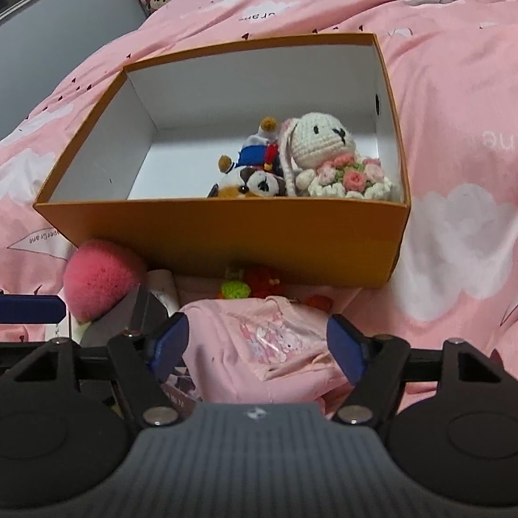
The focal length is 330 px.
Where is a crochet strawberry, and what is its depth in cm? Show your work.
Position in the image: (263, 281)
Edges: (244, 281), (280, 281)
Span in the image = 280 − 244 = 36 px
Physical span ≈ 2.9 cm
Distance from the camera = focal length × physical span ÷ span in the image = 330 × 2.9 ÷ 36 = 26.6 cm
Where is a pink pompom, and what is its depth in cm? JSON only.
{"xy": [101, 275], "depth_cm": 25.5}
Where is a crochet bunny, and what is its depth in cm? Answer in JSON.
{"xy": [321, 138], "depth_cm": 25.4}
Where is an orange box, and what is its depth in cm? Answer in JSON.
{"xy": [246, 231], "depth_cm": 21.9}
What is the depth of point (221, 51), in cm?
31.4
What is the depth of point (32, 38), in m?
1.111
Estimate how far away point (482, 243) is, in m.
0.227
